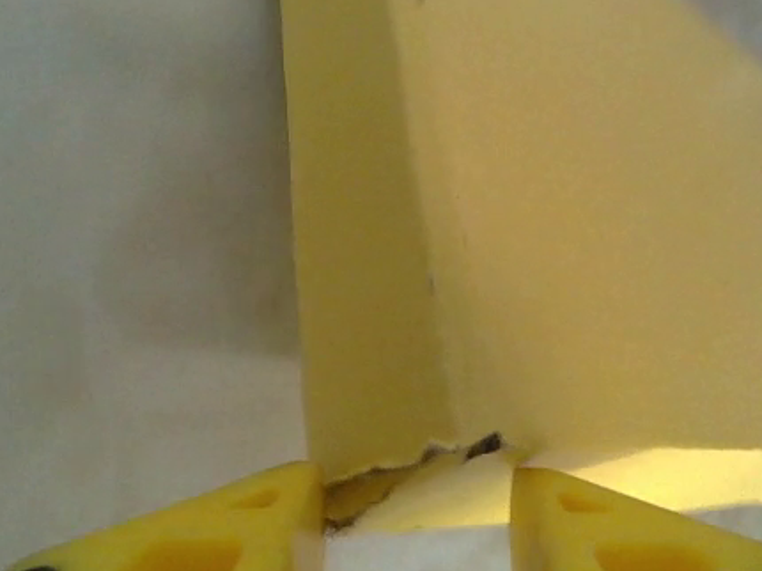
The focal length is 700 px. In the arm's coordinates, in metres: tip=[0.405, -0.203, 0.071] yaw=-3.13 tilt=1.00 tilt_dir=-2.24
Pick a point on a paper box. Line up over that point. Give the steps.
Paper box: pixel (567, 222)
Where the gripper would land: (419, 501)
Gap right in the image: about 0.025 m
Gap up in the image: about 0.043 m
Image right, in the arm's axes = (cos(yaw), sin(yaw)) = (cos(-3.13), sin(-3.13)) = (-1.000, -0.012)
Image up, in the arm's axes = (-sin(yaw), cos(yaw)) = (0.012, -1.000)
Move = gap right * image right + gap up * image up = 0.025 * (-1.000, -0.012) + 0.043 * (0.012, -1.000) = (-0.024, -0.043) m
Goal = tip + move = (0.405, -0.203) + (-0.024, -0.043) = (0.381, -0.246) m
Length of the move = sqrt((-0.024)^2 + (-0.043)^2) = 0.049 m
Already lined up (within 0.02 m)? 0.049 >= 0.02, so no
